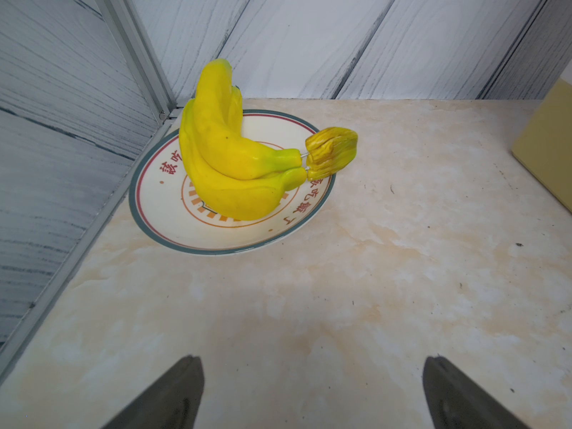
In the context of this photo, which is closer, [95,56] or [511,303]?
[511,303]

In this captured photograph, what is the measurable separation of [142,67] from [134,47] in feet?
0.074

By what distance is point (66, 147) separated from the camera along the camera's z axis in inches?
11.24

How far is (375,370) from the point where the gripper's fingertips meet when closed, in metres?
0.084

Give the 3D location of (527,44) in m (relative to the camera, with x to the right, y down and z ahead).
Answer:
(0.325, -0.214, 0.307)

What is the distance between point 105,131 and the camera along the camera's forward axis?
1.088 ft

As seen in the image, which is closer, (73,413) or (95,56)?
(73,413)

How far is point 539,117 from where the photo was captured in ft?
0.744

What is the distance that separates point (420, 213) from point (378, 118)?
0.514ft

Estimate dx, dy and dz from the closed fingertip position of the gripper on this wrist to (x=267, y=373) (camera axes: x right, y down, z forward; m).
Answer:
(-0.019, 0.041, 0.059)

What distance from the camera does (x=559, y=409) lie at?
0.409ft

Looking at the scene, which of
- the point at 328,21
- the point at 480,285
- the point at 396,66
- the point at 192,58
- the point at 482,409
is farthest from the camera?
the point at 192,58

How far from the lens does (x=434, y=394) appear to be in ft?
0.267

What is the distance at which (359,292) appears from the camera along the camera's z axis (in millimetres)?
178

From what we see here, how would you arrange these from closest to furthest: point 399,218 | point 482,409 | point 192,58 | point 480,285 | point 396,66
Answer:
point 482,409 → point 480,285 → point 399,218 → point 396,66 → point 192,58

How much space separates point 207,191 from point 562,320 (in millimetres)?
280

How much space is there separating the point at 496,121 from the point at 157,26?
46.4cm

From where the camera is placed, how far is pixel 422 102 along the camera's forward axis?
0.343 m

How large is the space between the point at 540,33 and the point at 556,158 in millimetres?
204

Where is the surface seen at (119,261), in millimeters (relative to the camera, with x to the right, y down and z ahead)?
(-139, 37, 212)

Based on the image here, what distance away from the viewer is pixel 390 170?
0.846 ft

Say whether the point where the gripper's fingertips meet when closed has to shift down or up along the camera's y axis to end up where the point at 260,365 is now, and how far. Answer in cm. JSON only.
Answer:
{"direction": "down", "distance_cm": 3.8}

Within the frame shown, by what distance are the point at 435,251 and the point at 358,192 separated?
0.284 ft

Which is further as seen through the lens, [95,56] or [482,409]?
[95,56]

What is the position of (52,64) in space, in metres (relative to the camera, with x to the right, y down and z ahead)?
(-0.239, -0.144, 0.274)

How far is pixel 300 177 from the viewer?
201 millimetres

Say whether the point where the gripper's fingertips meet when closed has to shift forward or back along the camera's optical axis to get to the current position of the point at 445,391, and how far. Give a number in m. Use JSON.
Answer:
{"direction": "back", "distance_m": 0.019}
